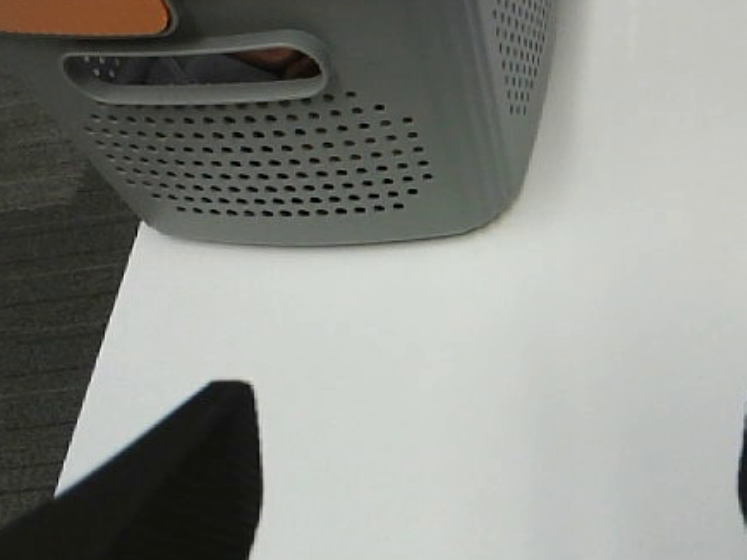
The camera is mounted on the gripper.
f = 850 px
[request] How far does the orange handle at [59, 2] lie from the point of view of this shot?
[reply] Relative to the camera, the orange handle at [59, 2] sits at a depth of 331 mm.
[request] I need to line up with the orange handle at [59, 2]. How far sideways?
[reply] Laterally, the orange handle at [59, 2] lies away from the gripper tips by 166 mm to the left.
[request] Up or down in my own frame, to aim at the orange handle at [59, 2]?
[reply] To point right at the orange handle at [59, 2], the image-frame shift for the gripper is up.
